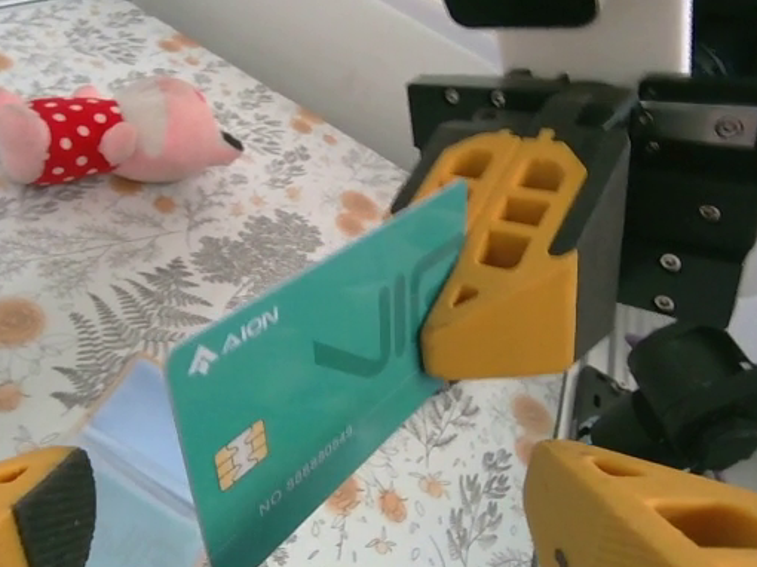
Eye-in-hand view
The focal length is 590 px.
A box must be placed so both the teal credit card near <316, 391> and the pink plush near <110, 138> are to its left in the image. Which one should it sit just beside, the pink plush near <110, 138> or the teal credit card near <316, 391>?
the teal credit card
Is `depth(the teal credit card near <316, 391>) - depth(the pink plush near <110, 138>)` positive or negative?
negative
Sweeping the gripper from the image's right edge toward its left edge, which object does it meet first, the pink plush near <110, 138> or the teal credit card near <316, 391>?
the teal credit card
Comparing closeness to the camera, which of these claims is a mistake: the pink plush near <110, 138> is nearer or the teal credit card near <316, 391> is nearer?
the pink plush is nearer
